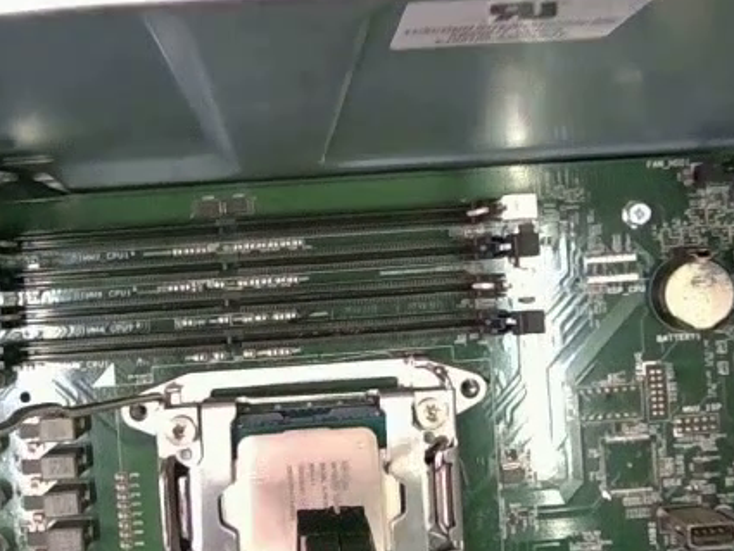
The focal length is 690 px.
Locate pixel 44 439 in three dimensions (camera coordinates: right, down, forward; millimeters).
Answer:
(-88, 45, 178)

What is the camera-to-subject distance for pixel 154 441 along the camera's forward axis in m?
0.188

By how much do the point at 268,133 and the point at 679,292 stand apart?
128mm

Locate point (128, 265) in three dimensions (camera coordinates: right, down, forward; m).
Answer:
(-0.067, -0.003, 0.186)

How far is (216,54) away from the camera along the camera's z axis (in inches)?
3.59

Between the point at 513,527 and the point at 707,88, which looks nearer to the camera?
the point at 707,88

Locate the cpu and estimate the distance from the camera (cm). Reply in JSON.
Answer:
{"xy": [304, 472], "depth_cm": 18.6}

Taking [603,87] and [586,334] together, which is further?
[586,334]

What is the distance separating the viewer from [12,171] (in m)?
0.165

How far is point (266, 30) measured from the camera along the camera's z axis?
0.274 ft

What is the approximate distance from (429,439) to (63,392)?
103 mm

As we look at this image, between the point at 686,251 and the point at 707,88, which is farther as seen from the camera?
the point at 686,251

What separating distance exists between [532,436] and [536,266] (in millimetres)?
51

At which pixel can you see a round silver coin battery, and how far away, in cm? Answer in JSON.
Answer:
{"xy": [689, 292], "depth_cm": 20.2}

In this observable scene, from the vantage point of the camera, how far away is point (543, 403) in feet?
0.665

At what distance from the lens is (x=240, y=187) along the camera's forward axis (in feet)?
0.625

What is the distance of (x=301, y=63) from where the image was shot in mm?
98

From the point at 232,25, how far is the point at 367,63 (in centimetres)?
2.6

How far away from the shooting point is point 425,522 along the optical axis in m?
0.191
